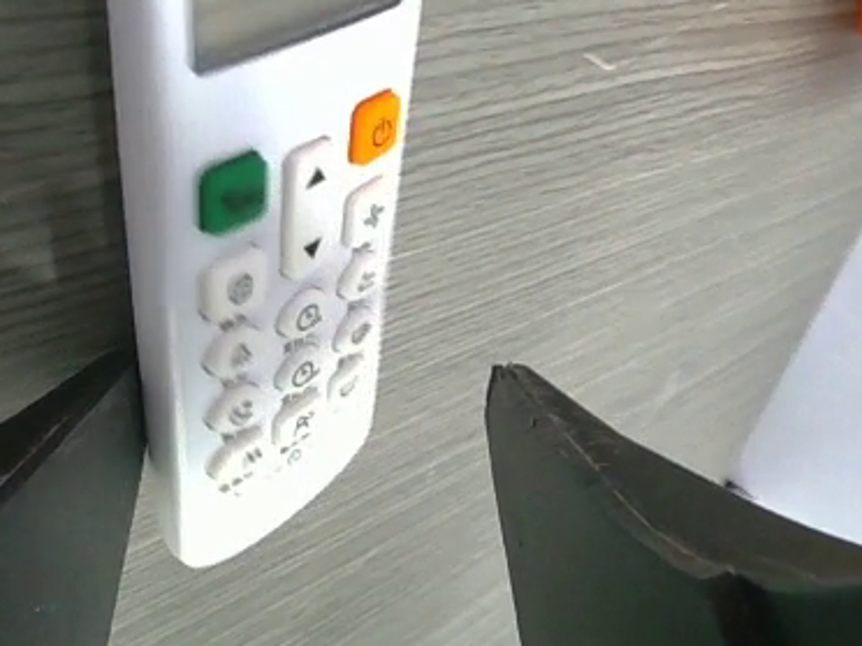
Input: Tell me how far the end effector's fingertips are from the remote control at [279, 107]. [mm] Leave out the unit.
Output: 52
